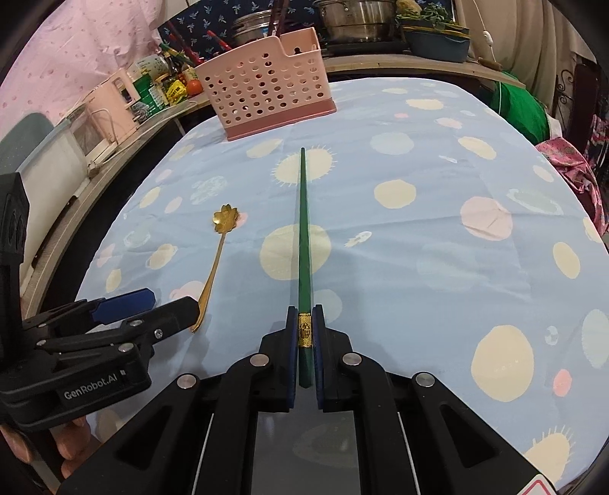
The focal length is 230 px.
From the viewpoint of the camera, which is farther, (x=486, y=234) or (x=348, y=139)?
(x=348, y=139)

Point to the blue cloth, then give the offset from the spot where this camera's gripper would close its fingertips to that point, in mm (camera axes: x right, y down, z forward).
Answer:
(419,248), offset (74, -42, 15)

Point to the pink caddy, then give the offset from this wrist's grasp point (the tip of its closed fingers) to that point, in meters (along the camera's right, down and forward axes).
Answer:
(267,95), offset (-0.058, -0.269, 0.153)

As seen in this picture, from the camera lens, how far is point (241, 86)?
268 mm

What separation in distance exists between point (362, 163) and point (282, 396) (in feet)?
0.67

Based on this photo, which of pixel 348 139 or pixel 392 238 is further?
pixel 348 139

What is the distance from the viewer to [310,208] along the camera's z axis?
19.2 cm

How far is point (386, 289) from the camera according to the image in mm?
135

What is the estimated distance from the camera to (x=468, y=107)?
256mm

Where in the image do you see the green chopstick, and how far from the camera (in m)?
(303,229), 0.171 m

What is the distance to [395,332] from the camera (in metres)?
0.12

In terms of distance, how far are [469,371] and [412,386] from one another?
0.06 m

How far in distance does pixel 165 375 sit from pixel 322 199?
0.19 metres

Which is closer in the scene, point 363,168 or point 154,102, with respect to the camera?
point 363,168

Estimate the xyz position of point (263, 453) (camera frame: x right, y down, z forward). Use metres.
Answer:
(-0.023, 0.108, 0.094)

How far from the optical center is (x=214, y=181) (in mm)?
267

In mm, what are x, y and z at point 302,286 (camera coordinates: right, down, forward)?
(-2, 18, 139)

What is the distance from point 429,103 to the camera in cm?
27.4

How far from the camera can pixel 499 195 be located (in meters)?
0.15

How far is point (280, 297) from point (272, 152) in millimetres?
194
